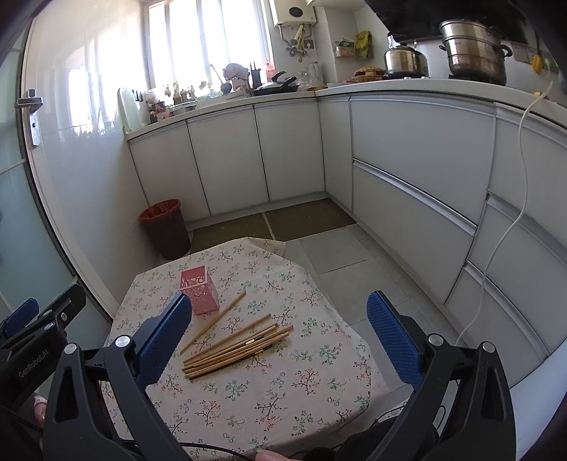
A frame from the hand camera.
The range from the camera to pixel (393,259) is 94.9 cm.
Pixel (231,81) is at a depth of 144.1 cm.
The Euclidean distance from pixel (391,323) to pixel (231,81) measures 192.8 cm.
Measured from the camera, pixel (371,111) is 73.5 cm away.
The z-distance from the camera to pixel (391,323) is 8.4 cm.
